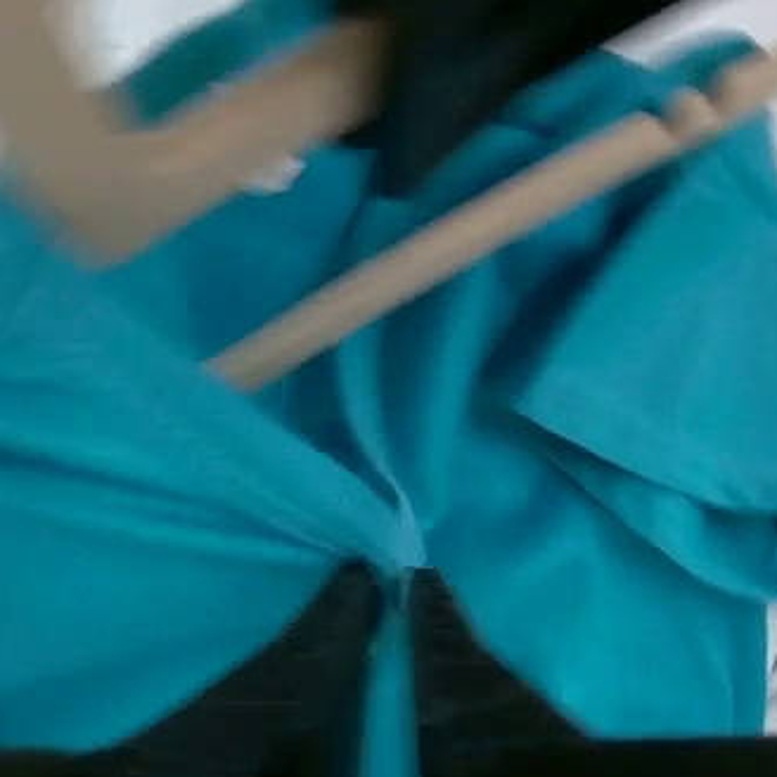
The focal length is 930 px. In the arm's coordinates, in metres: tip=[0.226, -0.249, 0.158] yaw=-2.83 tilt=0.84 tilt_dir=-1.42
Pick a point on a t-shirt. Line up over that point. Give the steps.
T-shirt: pixel (13, 543)
Spot straight below the gripper: (320, 506)
Gap right in the image ~ -0.072 m
Gap up in the image ~ 0.000 m
Image right, in the arm's axes = (cos(yaw), sin(yaw)) = (cos(-2.83), sin(-2.83)) = (-0.952, -0.307)
Image up, in the arm's axes = (-sin(yaw), cos(yaw)) = (0.307, -0.952)
Move = gap right * image right + gap up * image up = -0.072 * (-0.952, -0.307) + 0.000 * (0.307, -0.952) = (0.069, 0.022) m
New position = tip + move = (0.226, -0.249) + (0.069, 0.022) = (0.295, -0.227) m
Distance to move = sqrt(0.069**2 + 0.022**2) = 0.072 m
Already lined up (within 0.02 m)? 0.072 >= 0.02, so no
